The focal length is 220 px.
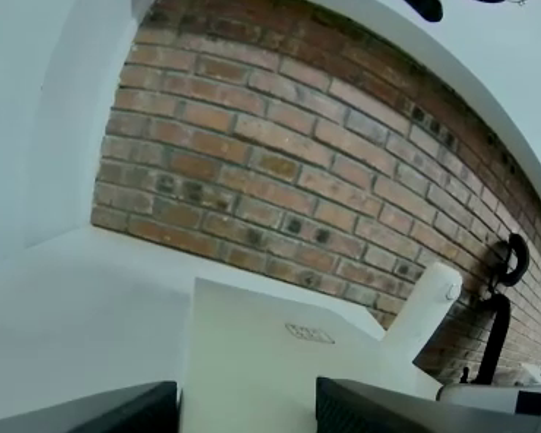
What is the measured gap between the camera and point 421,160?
616mm

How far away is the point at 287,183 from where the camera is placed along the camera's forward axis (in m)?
0.572

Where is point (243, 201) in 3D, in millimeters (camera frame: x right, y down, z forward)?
(-67, -39, 562)

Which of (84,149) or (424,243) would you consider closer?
(84,149)

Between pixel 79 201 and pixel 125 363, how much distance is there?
0.474 meters

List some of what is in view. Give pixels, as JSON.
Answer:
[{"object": "board", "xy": [263, 373]}]

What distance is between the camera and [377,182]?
60.4 cm

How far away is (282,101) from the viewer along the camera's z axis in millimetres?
547

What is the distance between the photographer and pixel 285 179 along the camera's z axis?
1.869 feet

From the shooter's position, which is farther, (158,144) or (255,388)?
(158,144)

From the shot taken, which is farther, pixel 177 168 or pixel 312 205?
pixel 312 205

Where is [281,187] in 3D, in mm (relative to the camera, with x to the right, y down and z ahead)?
(28, -72, 571)

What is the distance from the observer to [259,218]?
573 mm

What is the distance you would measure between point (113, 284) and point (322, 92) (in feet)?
2.082

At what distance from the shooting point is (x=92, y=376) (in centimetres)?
14.8

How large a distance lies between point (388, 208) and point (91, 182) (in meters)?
0.814

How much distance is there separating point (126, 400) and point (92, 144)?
63.1 centimetres

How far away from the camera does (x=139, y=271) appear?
38.9 centimetres
